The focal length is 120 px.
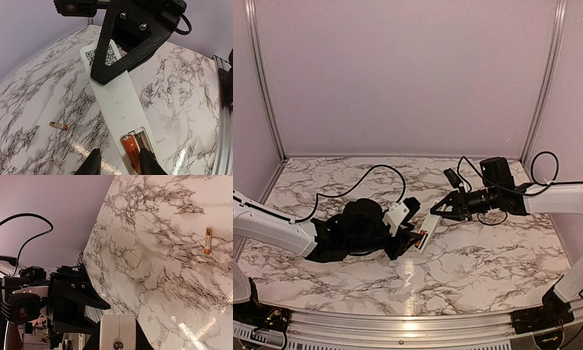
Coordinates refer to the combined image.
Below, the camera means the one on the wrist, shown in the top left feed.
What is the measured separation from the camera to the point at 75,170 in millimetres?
184

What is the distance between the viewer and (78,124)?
0.248 metres

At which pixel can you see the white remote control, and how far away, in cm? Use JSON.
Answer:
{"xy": [116, 98], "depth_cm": 10.4}

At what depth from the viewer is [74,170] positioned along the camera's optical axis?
0.184 metres

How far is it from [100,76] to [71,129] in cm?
19.0

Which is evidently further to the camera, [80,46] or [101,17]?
[101,17]

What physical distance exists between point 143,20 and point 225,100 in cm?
35.7

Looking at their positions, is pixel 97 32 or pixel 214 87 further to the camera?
pixel 97 32

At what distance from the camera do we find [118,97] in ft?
0.342

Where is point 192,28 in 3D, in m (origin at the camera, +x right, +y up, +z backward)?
(0.322, 0.267, -0.427)

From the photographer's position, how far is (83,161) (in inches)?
7.74

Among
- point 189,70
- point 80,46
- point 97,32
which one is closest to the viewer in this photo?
point 189,70

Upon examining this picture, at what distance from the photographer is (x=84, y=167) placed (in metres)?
0.064

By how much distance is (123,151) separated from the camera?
3.90 inches

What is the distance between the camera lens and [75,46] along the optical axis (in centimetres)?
47.7

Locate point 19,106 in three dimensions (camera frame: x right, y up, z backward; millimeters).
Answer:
(-287, -47, -274)

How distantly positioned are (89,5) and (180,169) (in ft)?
0.972

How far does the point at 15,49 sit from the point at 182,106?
0.641m
